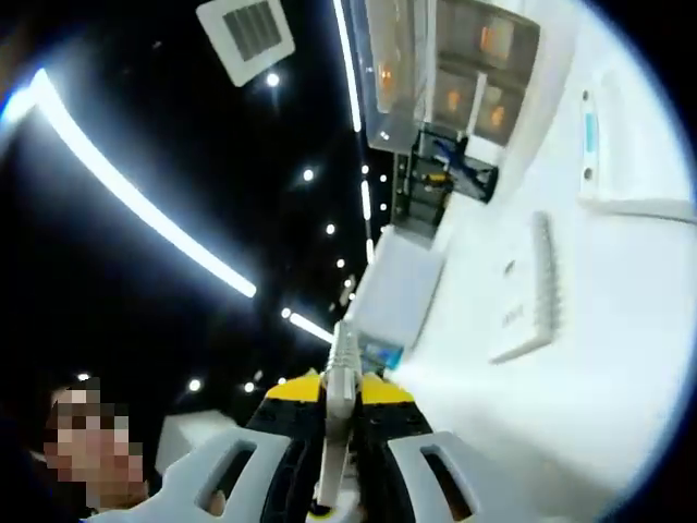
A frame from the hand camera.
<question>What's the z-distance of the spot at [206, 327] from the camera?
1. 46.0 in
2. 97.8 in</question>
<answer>2</answer>
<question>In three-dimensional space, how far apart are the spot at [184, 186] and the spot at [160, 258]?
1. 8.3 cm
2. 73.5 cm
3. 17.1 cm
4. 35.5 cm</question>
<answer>2</answer>
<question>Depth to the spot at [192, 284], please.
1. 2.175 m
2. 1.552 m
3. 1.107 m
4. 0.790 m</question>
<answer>1</answer>
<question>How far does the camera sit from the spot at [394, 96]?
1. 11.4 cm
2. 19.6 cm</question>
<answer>2</answer>
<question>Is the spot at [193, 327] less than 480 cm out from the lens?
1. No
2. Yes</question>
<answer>2</answer>
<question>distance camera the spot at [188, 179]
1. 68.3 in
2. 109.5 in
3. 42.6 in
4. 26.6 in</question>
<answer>1</answer>
